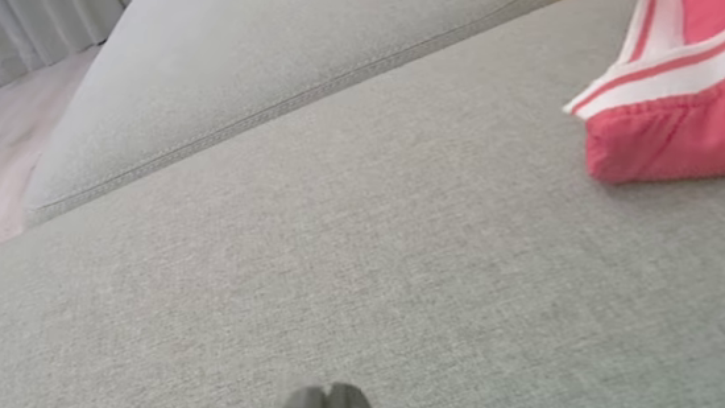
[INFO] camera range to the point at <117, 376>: 0.227 meters
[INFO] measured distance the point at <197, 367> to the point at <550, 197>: 0.139 meters
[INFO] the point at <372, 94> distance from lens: 0.406 meters
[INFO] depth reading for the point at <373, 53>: 0.606 meters
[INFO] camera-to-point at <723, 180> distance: 0.223 meters
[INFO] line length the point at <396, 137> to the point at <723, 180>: 0.146 meters
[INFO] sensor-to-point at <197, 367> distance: 0.219 meters
